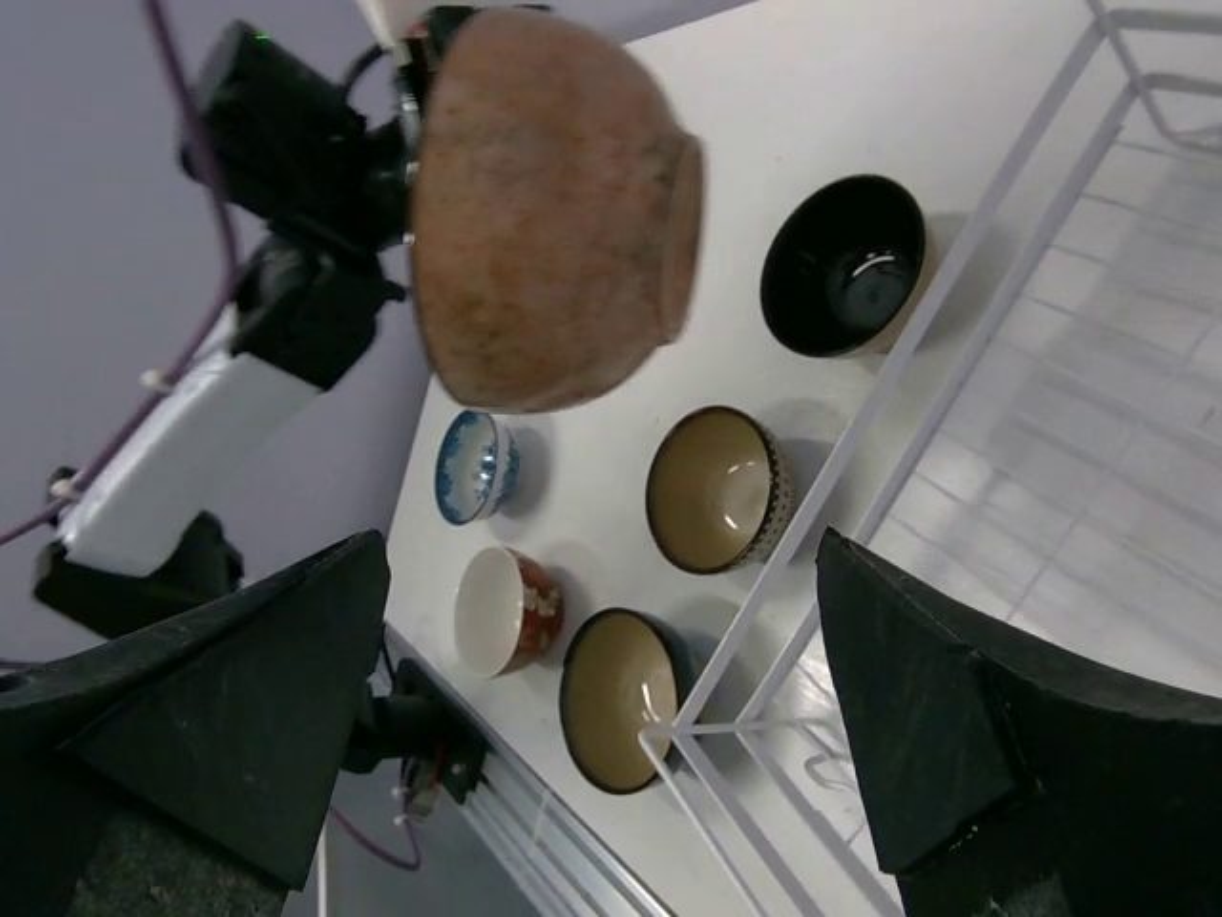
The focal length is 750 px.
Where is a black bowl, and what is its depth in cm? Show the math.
Pixel: (842, 277)
Edge pixels: (843, 178), (843, 352)
Span in the image = 352 − 178 = 174 px
Real span ≈ 10.6 cm
Depth = focal length × real span / span in the image = 750 × 10.6 / 174 = 45.7 cm
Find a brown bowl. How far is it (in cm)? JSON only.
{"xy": [718, 491], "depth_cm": 54.7}
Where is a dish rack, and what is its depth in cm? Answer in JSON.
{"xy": [1051, 497], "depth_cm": 39.1}
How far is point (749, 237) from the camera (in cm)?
59.0
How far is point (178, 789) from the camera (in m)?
0.081
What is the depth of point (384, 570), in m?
0.149
